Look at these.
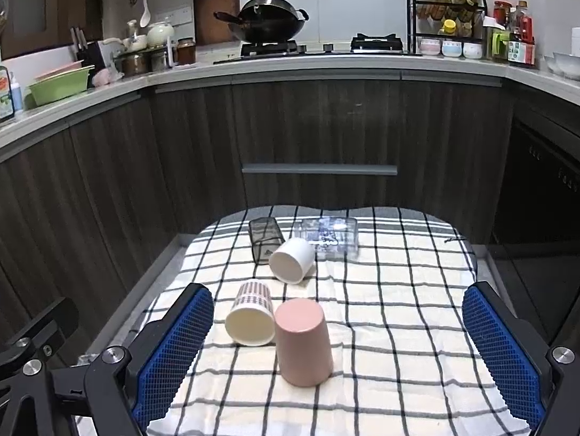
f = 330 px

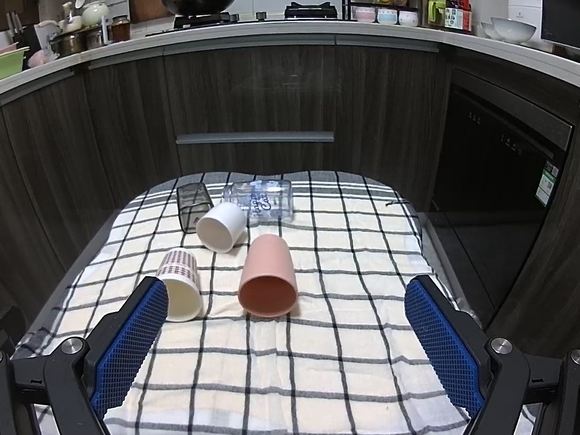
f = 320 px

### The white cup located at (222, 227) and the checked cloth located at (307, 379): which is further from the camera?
The white cup

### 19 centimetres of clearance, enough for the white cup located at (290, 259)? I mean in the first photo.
Yes

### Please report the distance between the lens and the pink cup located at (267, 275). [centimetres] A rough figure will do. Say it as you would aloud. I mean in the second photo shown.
Thirty-six centimetres

